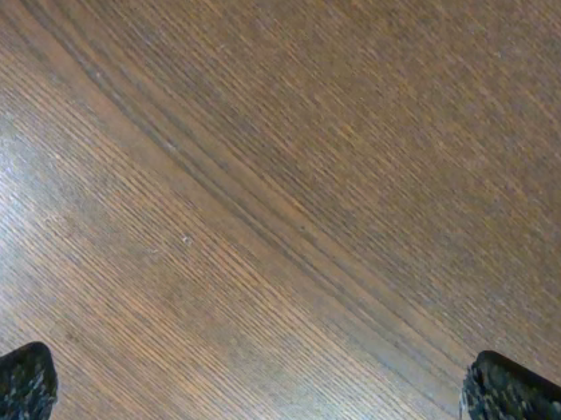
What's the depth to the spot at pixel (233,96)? around 185 mm
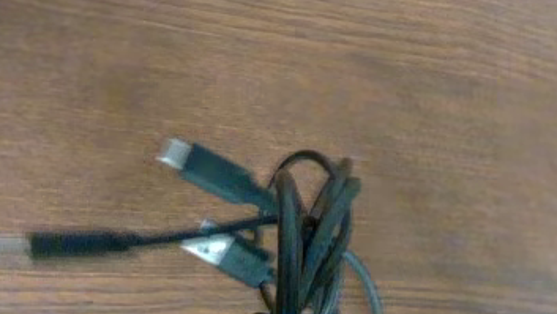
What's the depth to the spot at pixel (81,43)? around 280 mm
